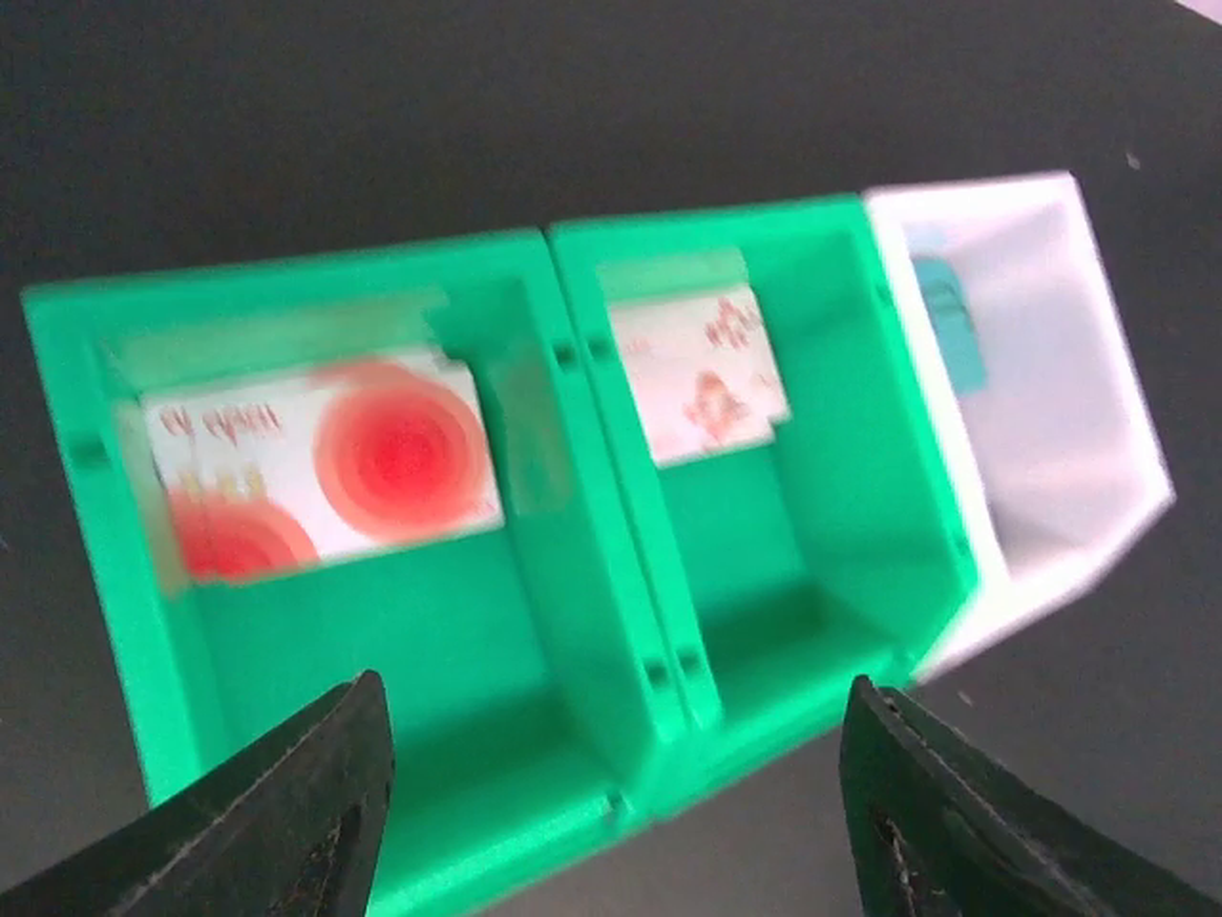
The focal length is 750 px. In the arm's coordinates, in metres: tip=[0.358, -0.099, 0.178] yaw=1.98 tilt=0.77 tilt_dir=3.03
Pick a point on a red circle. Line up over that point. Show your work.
Red circle: at (401, 459)
Where the gripper would land: (397, 658)
Gap right in the image ≈ -0.006 m
Gap up in the image ≈ 0.062 m
Image right, in the arm's axes = (cos(yaw), sin(yaw)) = (cos(1.98), sin(1.98)) = (-0.398, 0.917)
Image up, in the arm's axes = (-sin(yaw), cos(yaw)) = (-0.917, -0.398)
Move = gap right × image right + gap up × image up = -0.006 × (-0.398, 0.917) + 0.062 × (-0.917, -0.398) = (-0.054, -0.030) m
Target = tip + move = (0.358, -0.099) + (-0.054, -0.030) = (0.304, -0.129) m
Length of the move = √((-0.054)² + (-0.030)²) = 0.062 m
Already lined up (within 0.02 m)? 0.062 ≥ 0.02, so no
